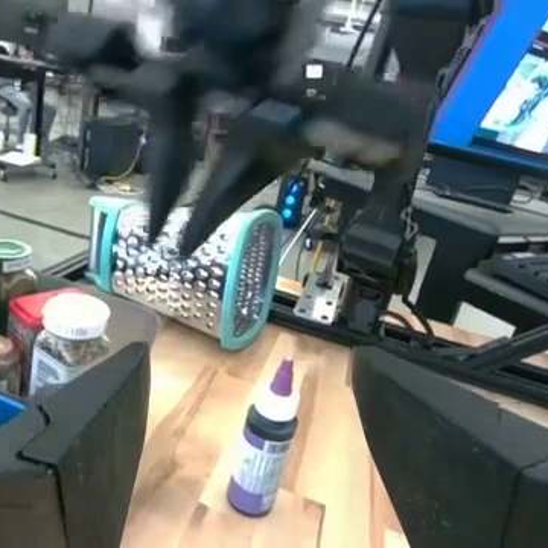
Question: Say whether the bottle at (261,442) is less than 14 in from the pincer tips.
A: Yes
B: No
Answer: A

